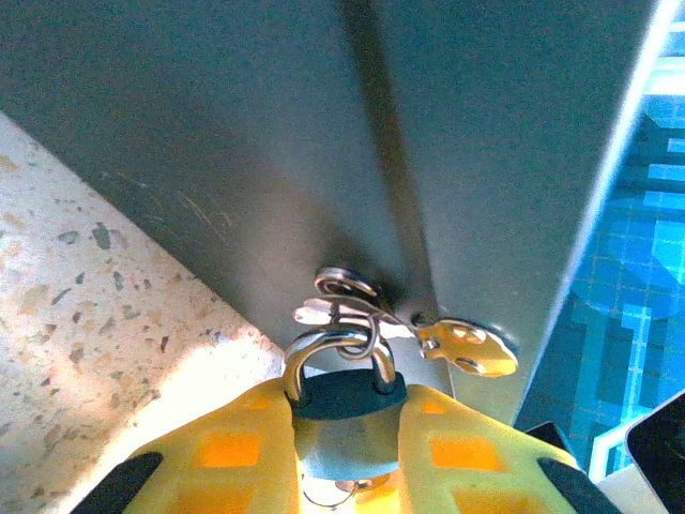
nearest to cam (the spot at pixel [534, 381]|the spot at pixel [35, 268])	spot at pixel [35, 268]
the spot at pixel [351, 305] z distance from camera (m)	0.077
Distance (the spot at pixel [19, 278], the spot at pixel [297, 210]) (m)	0.045
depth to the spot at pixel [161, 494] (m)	0.054
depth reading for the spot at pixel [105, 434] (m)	0.083
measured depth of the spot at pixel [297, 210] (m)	0.061
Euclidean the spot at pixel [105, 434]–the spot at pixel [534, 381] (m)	0.643
